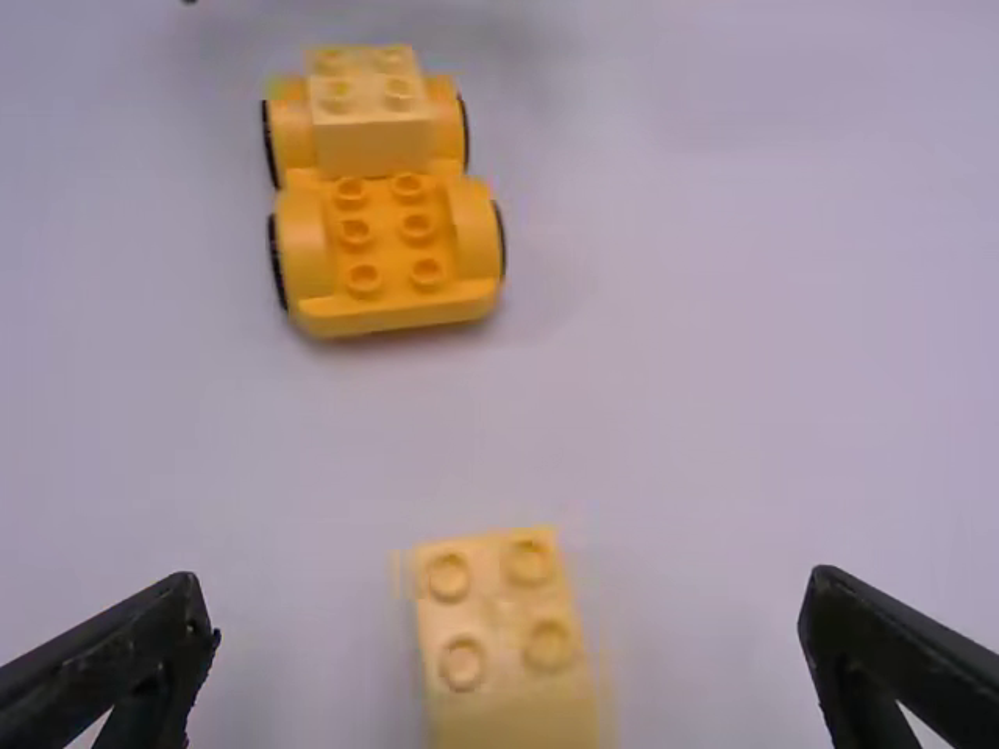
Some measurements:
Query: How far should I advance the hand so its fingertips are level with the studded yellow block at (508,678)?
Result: 0.008 m
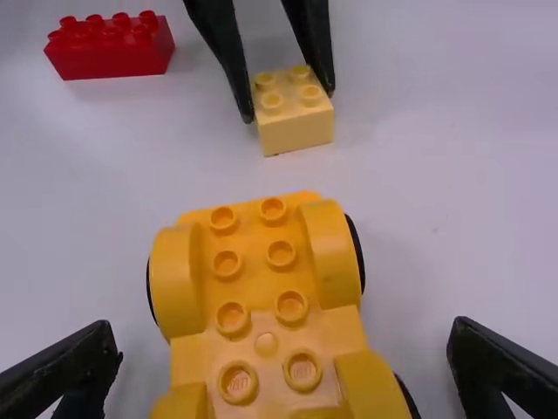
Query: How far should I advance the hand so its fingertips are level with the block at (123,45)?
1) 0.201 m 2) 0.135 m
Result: 2) 0.135 m
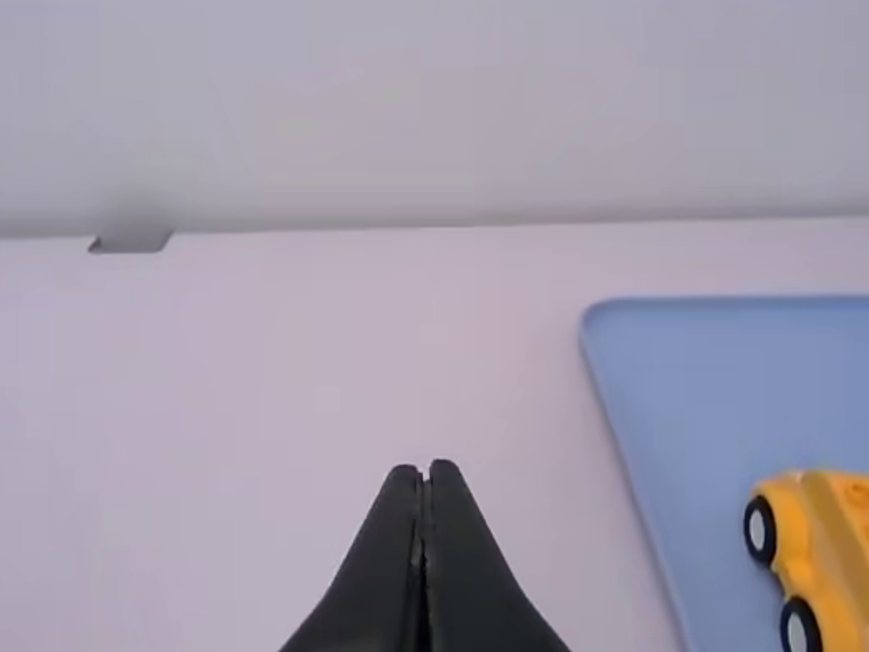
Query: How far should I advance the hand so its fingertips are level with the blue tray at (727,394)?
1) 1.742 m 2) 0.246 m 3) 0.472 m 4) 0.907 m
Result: 2) 0.246 m
